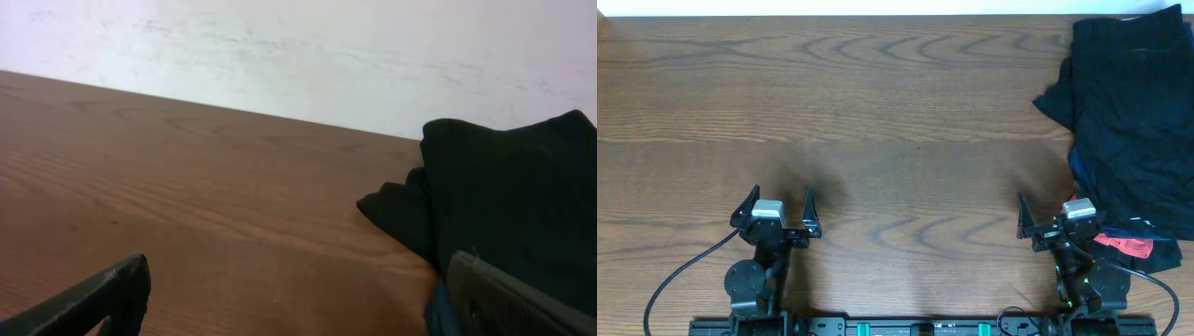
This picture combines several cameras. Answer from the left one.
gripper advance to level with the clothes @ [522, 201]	235 millimeters
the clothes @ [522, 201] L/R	right
